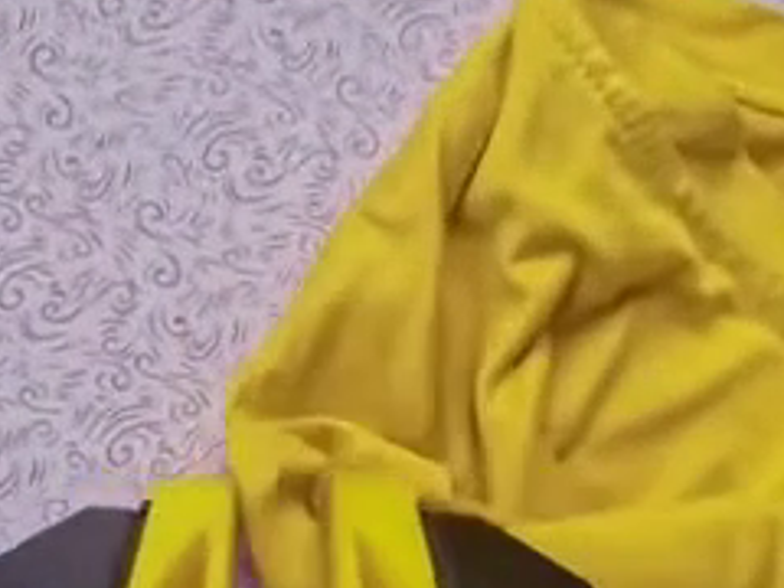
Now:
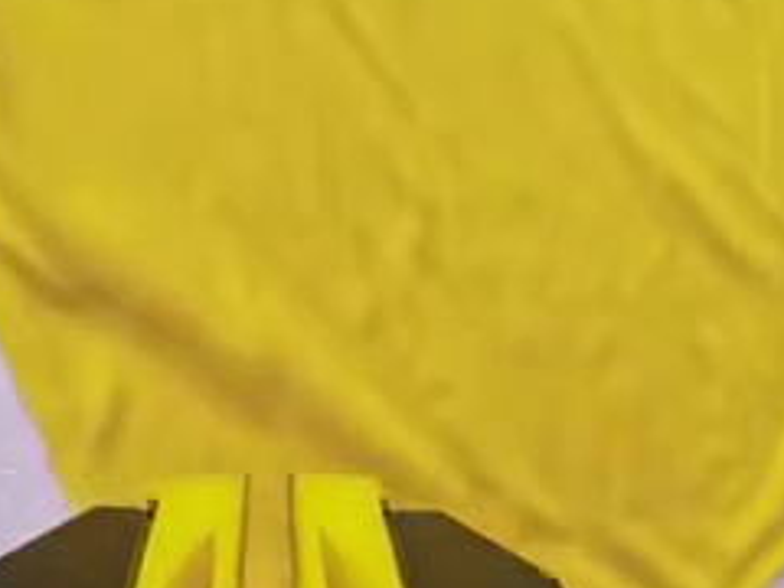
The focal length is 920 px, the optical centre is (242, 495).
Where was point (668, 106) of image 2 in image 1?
out of view
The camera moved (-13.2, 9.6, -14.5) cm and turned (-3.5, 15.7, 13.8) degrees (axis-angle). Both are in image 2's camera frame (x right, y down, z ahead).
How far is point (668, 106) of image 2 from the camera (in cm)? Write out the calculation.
Same point in image 1: out of view, so can't triangulate
Depth ≈ 42.2 cm
